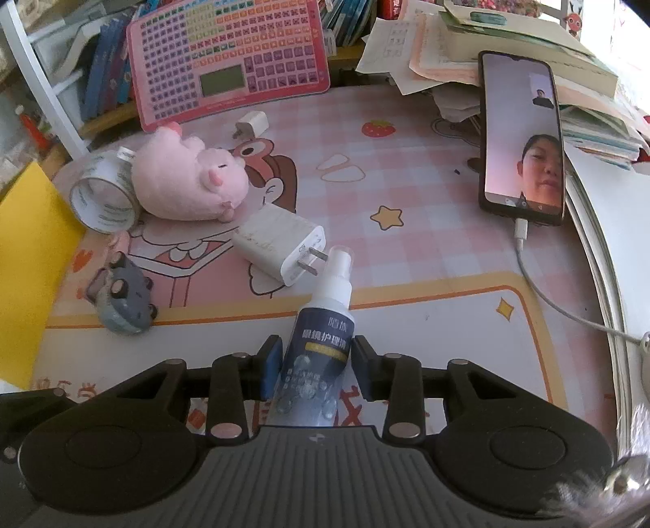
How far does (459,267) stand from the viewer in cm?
19.4

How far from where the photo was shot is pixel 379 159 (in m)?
0.273

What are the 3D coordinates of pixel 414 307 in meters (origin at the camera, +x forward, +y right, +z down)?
(0.184, 0.063, 0.024)

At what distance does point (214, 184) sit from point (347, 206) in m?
0.107

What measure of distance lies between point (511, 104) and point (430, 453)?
10.47 inches

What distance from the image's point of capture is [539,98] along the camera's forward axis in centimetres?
17.6

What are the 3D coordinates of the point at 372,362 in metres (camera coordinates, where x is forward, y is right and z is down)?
(0.101, 0.020, 0.033)

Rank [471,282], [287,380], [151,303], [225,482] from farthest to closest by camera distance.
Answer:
1. [151,303]
2. [471,282]
3. [287,380]
4. [225,482]

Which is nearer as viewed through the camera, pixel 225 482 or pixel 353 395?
pixel 225 482

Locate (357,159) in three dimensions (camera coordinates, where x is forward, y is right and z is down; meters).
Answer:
(0.278, 0.041, -0.106)

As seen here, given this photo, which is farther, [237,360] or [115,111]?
[115,111]

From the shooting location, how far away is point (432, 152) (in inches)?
10.63

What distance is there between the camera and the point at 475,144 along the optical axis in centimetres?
27.1

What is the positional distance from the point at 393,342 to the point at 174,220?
0.738ft

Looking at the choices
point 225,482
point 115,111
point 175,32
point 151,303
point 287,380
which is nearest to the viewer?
point 225,482

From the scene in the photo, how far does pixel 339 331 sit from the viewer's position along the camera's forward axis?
12.9 centimetres

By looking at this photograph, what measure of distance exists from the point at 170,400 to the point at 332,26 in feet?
1.774

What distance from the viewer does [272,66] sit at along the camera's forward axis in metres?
0.362

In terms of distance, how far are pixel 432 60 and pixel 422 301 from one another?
0.235m

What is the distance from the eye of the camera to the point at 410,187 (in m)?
0.246

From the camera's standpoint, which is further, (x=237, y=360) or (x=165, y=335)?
(x=165, y=335)

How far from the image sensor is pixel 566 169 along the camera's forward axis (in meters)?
0.192

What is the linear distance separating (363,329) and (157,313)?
0.153 meters
